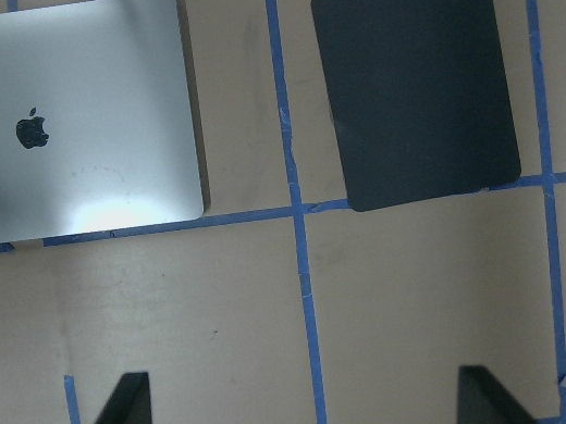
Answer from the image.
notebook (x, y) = (56,122)
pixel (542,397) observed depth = 511 millimeters
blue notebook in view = N
